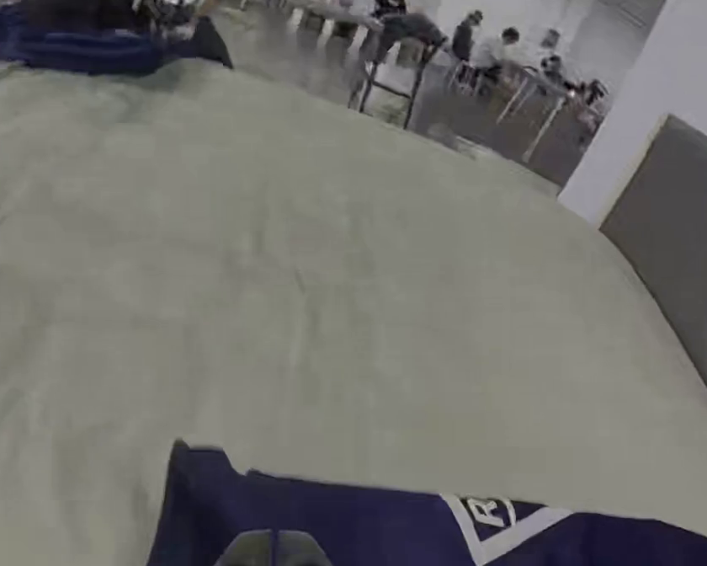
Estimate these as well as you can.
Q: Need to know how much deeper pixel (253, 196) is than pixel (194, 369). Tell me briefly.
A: by 23.4 cm
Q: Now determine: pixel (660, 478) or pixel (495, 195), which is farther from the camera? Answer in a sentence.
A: It's pixel (495, 195).
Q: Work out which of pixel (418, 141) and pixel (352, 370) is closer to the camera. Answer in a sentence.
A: Pixel (352, 370) is in front.
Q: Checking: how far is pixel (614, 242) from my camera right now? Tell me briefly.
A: Somewhere near 116.6 cm.
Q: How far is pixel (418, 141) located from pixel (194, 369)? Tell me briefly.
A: Best guess: 91.6 cm.
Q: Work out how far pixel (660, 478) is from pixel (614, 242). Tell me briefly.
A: roughly 83.7 cm
